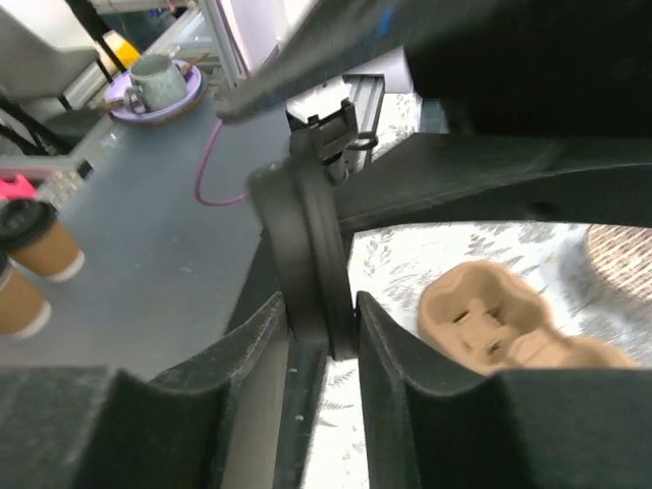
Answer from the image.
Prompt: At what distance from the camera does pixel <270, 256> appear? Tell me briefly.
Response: 542mm.

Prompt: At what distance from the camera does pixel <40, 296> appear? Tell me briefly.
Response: 538mm.

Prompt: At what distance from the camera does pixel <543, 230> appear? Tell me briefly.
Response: 502mm.

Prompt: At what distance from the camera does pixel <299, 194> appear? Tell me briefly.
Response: 120mm.

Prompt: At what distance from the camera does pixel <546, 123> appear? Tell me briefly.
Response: 128mm.

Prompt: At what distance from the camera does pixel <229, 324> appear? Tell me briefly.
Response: 485mm.

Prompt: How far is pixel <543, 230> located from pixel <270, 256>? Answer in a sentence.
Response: I'd say 354mm.

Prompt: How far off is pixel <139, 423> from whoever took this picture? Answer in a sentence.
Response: It's about 36mm away.

